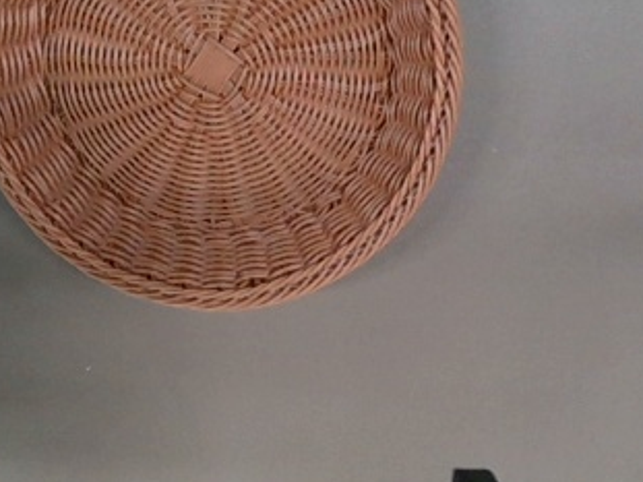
The distance between the lens and the spot at (x=400, y=398) is five hundred ninety-five millimetres.
Looking through the camera, the spot at (x=631, y=218) is about five hundred forty-seven millimetres away.
The camera sees the spot at (x=321, y=470) at a depth of six hundred eighteen millimetres.
The spot at (x=224, y=449) appears at a camera distance of six hundred twelve millimetres.
In camera coordinates, the spot at (x=141, y=257) has a depth of five hundred eighteen millimetres.
From the lens, the spot at (x=245, y=336) is about five hundred seventy-eight millimetres away.
The camera sees the spot at (x=526, y=420) at a depth of six hundred one millimetres.
